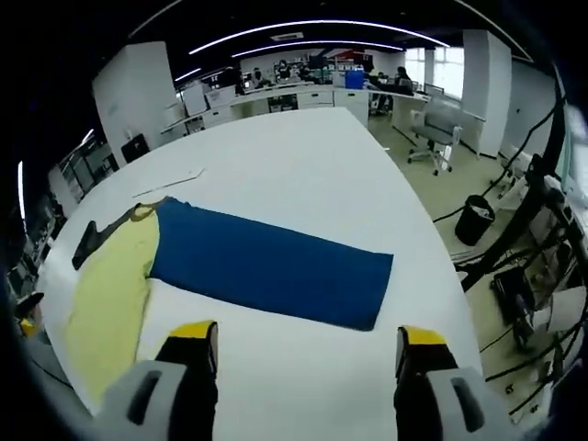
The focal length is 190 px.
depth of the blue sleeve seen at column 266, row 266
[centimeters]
About 21.9 cm from the camera.
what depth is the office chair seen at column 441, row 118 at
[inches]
Maybe 60.2 in.
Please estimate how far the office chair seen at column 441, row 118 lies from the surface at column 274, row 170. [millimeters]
Just about 2393 mm.
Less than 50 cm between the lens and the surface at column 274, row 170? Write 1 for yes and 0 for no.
1
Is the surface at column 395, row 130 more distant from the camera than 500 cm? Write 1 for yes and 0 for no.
0
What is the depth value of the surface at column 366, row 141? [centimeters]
The camera is 44.7 cm from the surface at column 366, row 141.
